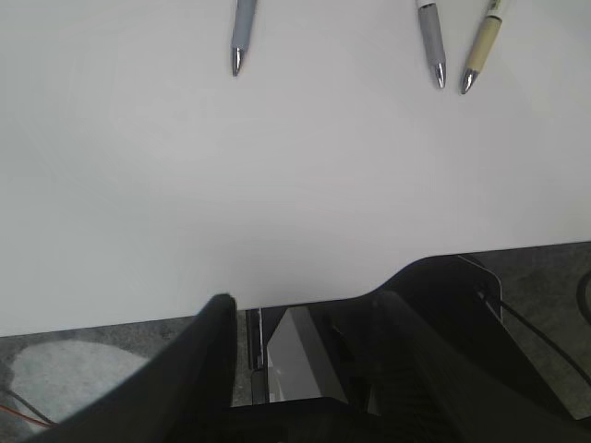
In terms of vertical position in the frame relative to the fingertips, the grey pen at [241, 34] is further up.
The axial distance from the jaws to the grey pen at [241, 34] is 209 mm.
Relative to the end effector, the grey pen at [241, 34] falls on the left.
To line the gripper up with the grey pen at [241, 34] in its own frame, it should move 39 mm to the left and 71 mm up.
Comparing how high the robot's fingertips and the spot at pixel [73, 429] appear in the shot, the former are higher.
